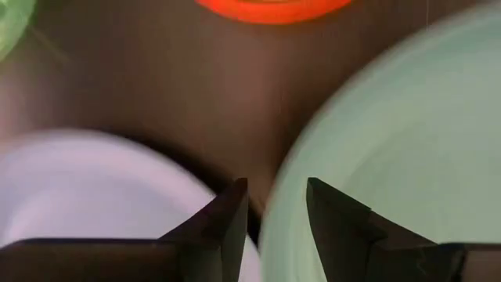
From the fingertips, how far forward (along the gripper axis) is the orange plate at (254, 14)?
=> 2.5 in forward.
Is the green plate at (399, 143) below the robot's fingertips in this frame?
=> No.
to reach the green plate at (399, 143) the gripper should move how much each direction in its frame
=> 3.0 in to the right, 0.2 in up and 1.8 in forward to reach the green plate at (399, 143).
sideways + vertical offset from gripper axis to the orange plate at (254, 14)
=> To line the gripper up with the orange plate at (254, 14) in its own frame, it should move 0.4 in to the left and 3.0 in up.
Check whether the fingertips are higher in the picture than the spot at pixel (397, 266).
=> Yes.
